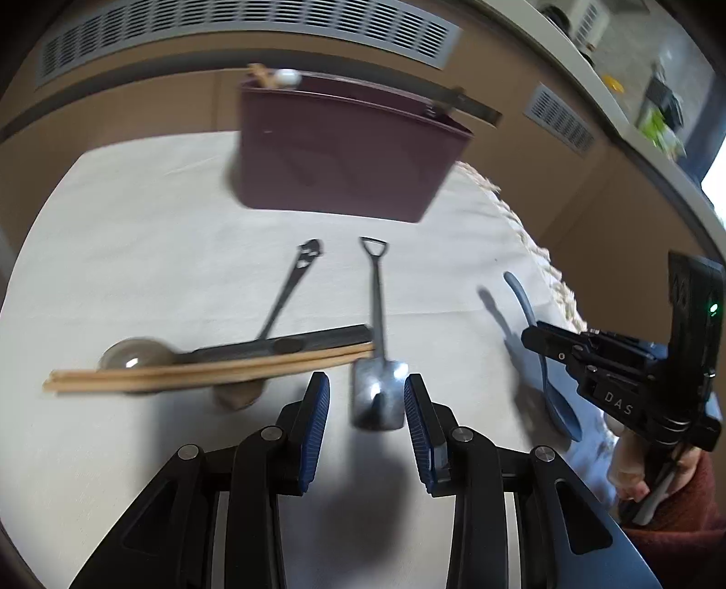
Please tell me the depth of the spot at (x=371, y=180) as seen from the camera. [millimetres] 216 mm
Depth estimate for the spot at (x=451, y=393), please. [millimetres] 167 mm
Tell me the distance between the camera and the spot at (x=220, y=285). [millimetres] 165 mm
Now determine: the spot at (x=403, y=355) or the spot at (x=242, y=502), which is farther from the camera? the spot at (x=403, y=355)
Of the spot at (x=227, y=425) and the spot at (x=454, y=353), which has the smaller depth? the spot at (x=227, y=425)
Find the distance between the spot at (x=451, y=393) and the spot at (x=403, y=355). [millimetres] 40 mm
